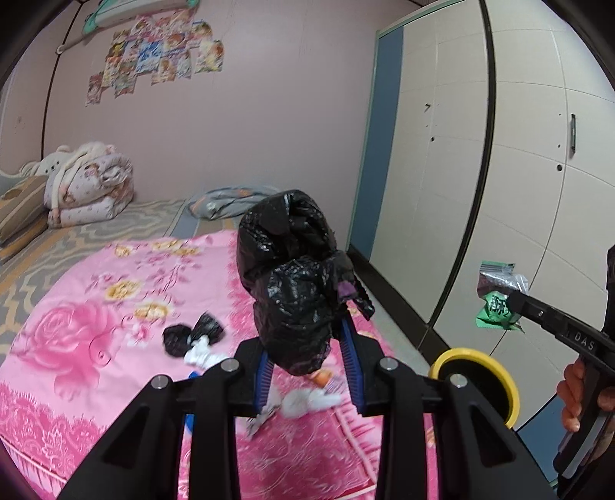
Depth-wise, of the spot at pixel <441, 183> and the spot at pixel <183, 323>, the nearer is the spot at pixel <183, 323>.
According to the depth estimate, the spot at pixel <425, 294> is 1156 millimeters from the camera.
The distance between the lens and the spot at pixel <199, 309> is 469 millimeters.
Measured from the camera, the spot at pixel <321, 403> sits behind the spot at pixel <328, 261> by 183 millimeters.
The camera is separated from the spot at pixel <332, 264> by 94 millimeters.
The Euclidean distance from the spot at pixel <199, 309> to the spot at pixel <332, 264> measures 459 millimeters.
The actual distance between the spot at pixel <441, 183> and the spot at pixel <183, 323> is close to 1207 millimeters.
